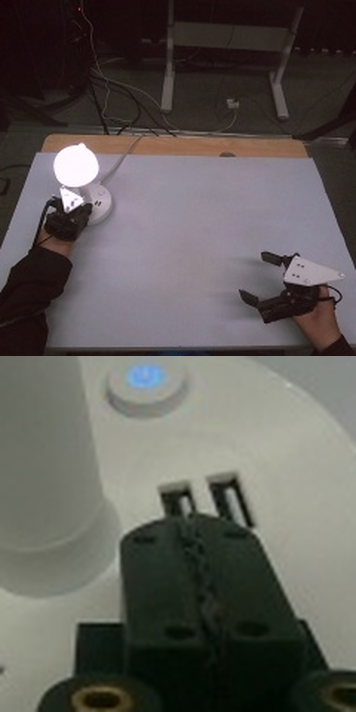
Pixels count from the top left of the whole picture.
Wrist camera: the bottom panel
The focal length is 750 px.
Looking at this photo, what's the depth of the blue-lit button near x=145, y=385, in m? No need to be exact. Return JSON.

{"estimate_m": 0.14}

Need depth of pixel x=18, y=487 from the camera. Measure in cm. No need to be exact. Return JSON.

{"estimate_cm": 10}

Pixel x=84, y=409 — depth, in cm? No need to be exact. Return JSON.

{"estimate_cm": 10}

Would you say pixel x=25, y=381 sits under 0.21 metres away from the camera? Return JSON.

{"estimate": true}

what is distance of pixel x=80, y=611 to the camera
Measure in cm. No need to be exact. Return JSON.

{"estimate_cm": 12}

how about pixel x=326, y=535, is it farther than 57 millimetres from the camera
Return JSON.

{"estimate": true}

